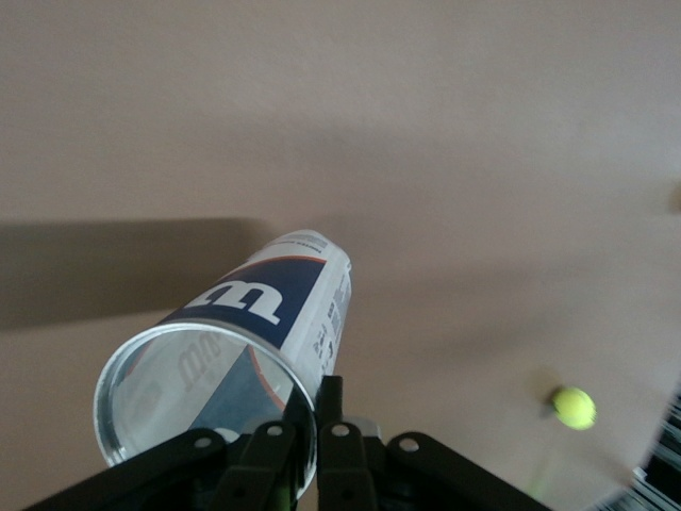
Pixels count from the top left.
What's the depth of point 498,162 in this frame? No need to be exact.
48 cm.
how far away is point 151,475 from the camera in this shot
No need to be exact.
10 cm.
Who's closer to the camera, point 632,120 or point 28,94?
Point 28,94.
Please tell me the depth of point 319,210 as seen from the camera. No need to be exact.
39 cm.
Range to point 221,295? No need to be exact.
16 cm.
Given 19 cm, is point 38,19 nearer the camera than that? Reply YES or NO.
NO.
